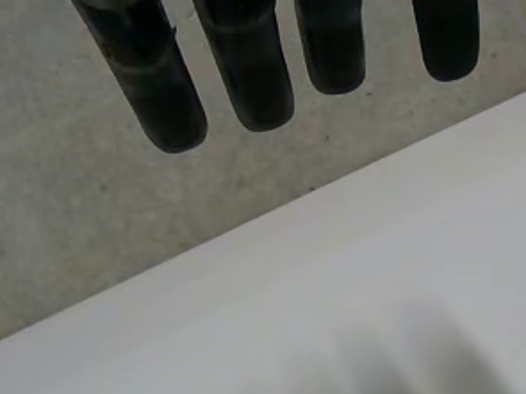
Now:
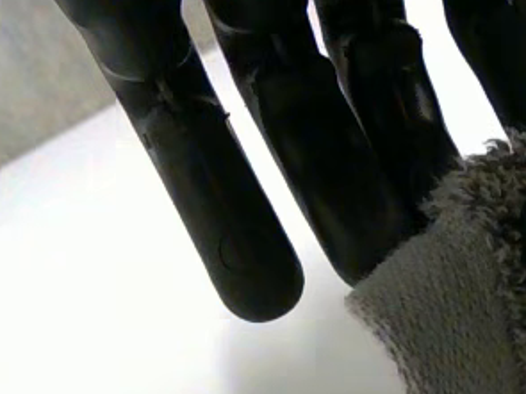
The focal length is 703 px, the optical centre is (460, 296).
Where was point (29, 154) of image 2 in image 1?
[44, 322]
